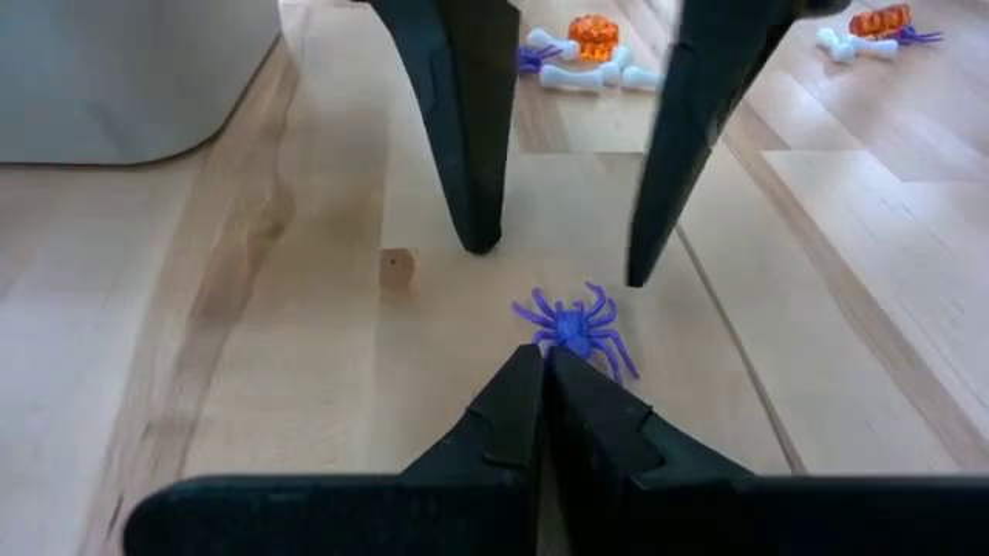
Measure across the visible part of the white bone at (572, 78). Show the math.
Real span ≈ 2.5 cm
Opposite edges: (539, 75), (602, 81)
Apparent span = sqrt((602 - 539)^2 + (81 - 75)^2) = 63 px
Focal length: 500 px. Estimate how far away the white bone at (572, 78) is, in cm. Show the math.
Distance from the camera = focal length * real span / apparent span = 500 * 2.5 / 63 = 19.8 cm
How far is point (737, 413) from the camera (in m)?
0.109
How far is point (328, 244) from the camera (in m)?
0.137
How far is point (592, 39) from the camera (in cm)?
22.0
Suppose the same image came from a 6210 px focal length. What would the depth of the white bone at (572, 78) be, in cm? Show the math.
Distance from the camera = focal length * real span / apparent span = 6210 * 2.5 / 63 = 246.4 cm
